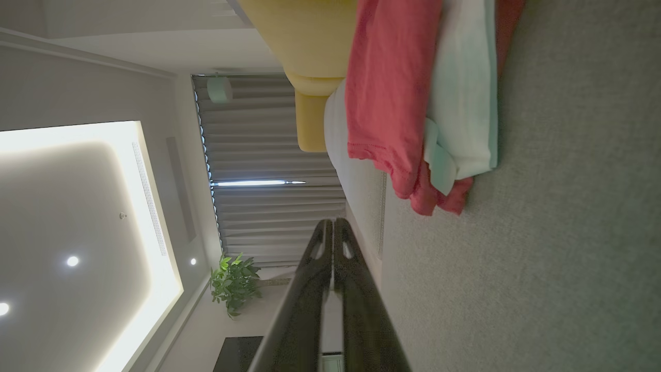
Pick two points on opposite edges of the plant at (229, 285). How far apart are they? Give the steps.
Actual size ≈ 56.1 cm
Opposite edges: (213, 287), (256, 283)
Size in the image = √((256 - 213)² + (287 - 283)²) = 43 px
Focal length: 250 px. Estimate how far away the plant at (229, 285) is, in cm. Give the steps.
Depth = focal length · actual size / size in the image = 250 · 56.1 / 43 = 326.2 cm
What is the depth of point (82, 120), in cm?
202.6
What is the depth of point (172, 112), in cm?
324.8
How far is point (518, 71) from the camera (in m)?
0.135
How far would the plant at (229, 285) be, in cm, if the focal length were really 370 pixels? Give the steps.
Depth = focal length · actual size / size in the image = 370 · 56.1 / 43 = 482.7 cm
